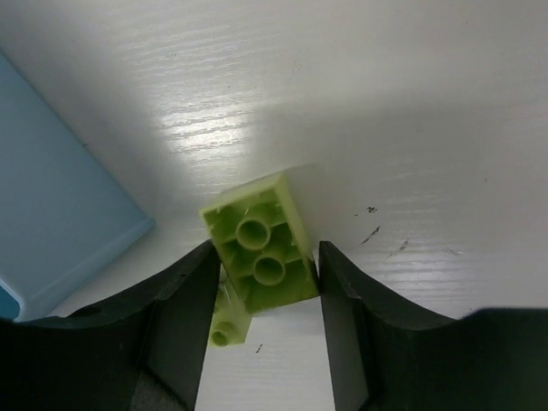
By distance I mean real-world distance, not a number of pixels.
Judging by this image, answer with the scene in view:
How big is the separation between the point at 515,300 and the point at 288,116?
4.92 inches

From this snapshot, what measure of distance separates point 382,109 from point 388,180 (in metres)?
0.028

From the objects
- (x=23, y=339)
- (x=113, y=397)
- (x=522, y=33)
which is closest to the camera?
(x=23, y=339)

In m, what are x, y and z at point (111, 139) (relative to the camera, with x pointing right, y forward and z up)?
(-0.069, 0.152, 0.028)

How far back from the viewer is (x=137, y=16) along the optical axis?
134 mm

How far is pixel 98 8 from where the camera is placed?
13.6cm

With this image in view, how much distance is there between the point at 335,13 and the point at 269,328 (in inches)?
5.45

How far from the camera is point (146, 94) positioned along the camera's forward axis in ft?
0.471

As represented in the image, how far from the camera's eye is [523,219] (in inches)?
5.44

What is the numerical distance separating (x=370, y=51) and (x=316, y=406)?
0.559ft

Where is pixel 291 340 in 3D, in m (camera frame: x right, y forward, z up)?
(0.009, 0.172, -0.065)

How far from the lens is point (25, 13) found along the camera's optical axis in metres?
0.140

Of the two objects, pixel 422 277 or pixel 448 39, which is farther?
pixel 422 277

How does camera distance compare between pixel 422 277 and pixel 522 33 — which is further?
pixel 422 277

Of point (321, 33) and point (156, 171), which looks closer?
point (321, 33)

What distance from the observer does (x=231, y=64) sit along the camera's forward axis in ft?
0.444

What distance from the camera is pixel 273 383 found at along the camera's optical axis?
0.597 feet

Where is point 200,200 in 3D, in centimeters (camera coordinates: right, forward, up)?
(-3.2, 15.5, 0.2)

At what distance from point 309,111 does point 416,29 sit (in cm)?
4.7

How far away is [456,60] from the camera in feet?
0.407

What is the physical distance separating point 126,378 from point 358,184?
0.353ft

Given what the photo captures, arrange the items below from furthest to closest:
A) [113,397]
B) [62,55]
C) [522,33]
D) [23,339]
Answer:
[62,55] → [522,33] → [113,397] → [23,339]

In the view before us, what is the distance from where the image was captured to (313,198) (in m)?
0.148
